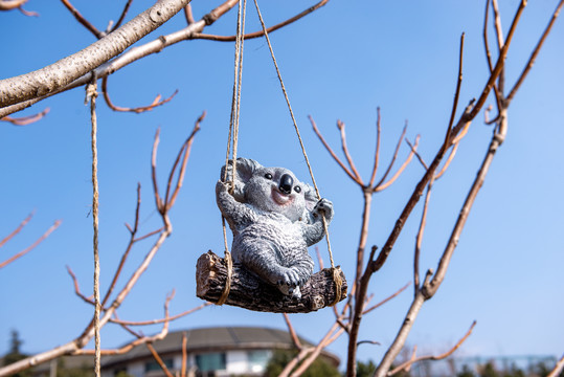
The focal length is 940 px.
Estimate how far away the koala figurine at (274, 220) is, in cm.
104.1
